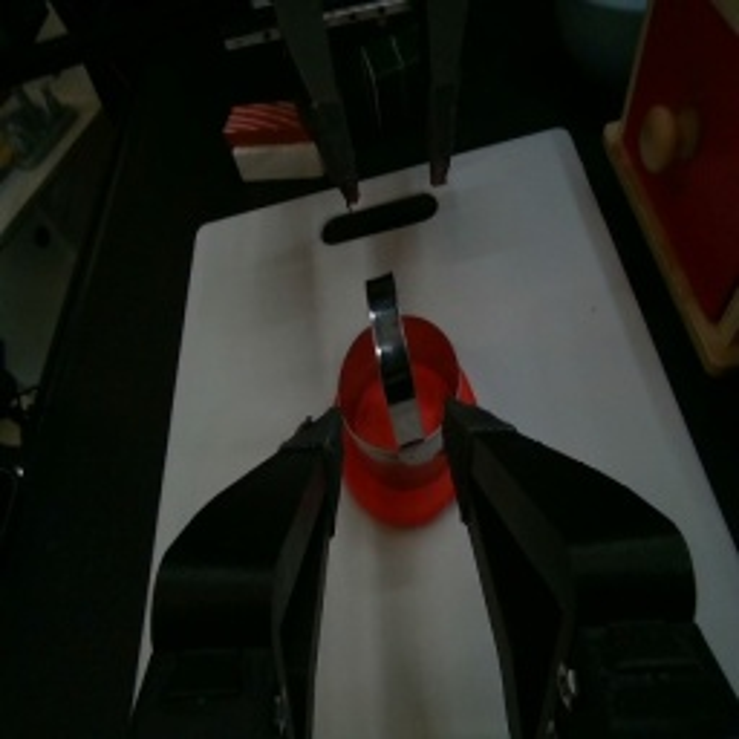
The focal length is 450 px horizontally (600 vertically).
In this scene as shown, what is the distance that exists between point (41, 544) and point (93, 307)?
0.127 meters

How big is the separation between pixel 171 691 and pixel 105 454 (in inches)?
8.95

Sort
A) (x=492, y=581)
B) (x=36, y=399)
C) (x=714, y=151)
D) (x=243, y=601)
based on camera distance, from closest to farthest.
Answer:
(x=243, y=601) < (x=492, y=581) < (x=714, y=151) < (x=36, y=399)

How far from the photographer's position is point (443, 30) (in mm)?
189

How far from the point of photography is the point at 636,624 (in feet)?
0.231

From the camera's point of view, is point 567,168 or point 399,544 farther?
point 567,168

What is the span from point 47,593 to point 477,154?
32.1cm

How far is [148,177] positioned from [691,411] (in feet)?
1.284

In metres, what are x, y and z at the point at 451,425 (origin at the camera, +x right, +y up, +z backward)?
(0.024, -0.012, -0.133)

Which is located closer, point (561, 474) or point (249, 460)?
point (561, 474)

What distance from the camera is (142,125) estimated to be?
0.404m

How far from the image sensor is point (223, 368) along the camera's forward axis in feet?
0.886

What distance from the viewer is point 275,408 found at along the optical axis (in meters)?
0.252

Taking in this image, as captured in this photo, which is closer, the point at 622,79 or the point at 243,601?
the point at 243,601

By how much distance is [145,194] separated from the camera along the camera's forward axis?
1.175ft

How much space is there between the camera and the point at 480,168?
12.04 inches

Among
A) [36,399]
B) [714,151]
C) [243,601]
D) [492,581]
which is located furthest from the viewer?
[36,399]

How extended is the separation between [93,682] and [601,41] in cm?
42.0

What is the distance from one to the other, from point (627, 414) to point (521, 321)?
0.208ft

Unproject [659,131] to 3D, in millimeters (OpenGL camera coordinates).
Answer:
(135, 83, -208)

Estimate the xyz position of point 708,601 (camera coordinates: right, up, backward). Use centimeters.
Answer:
(13.5, -6.9, -17.8)

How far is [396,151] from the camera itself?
32.9 centimetres

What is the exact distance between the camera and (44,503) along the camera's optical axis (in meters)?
0.250
